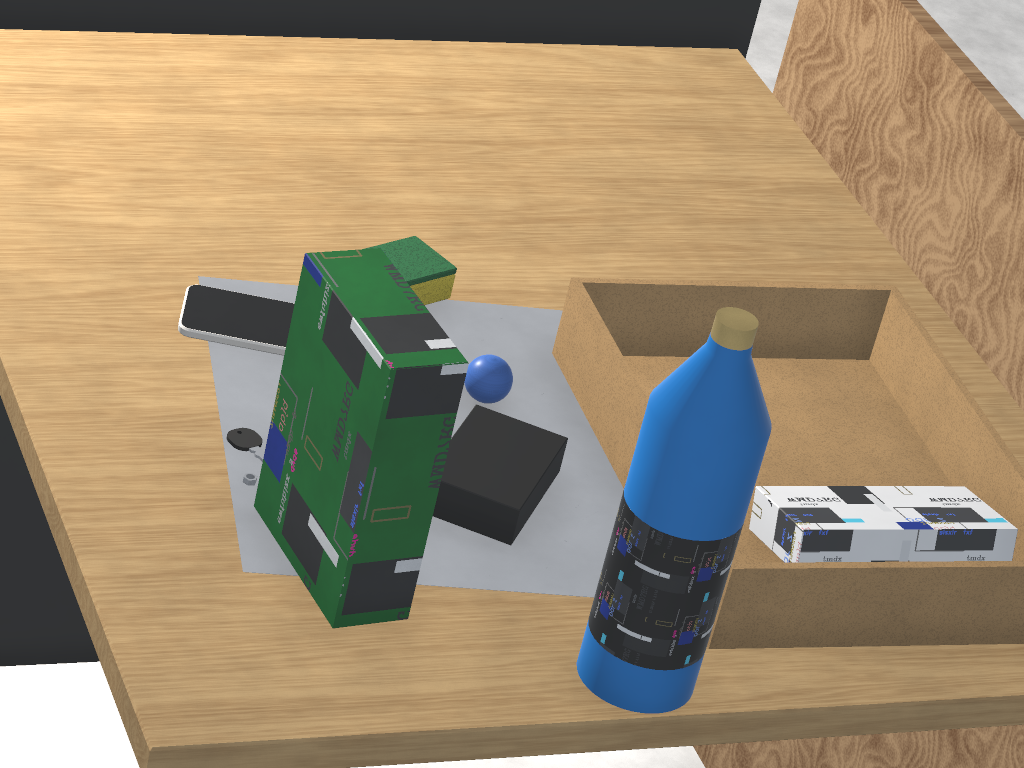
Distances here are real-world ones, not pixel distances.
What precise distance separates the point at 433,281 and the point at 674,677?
0.543 m

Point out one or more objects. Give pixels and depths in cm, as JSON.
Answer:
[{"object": "bottle", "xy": [678, 525], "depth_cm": 228.9}, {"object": "key", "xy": [246, 441], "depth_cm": 255.7}]

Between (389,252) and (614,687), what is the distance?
22.20 inches

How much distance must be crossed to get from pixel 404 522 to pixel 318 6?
0.929 meters

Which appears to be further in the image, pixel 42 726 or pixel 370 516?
pixel 42 726

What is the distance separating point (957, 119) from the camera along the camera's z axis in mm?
3075

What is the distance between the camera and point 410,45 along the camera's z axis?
320.0 cm

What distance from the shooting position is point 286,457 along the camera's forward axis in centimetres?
243.0

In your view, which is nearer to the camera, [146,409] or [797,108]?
[146,409]

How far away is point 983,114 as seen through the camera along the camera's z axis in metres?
3.032

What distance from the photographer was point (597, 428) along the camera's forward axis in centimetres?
267.2

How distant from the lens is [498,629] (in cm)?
242.5

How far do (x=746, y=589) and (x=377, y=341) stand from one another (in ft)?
1.159

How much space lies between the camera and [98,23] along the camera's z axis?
3.084m

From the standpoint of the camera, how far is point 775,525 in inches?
100.55

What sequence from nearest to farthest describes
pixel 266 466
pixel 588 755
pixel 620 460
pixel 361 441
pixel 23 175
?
pixel 361 441, pixel 266 466, pixel 620 460, pixel 23 175, pixel 588 755

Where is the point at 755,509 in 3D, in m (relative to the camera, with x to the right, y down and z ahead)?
(0.191, 0.099, 2.589)

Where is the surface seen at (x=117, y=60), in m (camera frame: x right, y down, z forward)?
(-0.365, -0.299, 3.048)
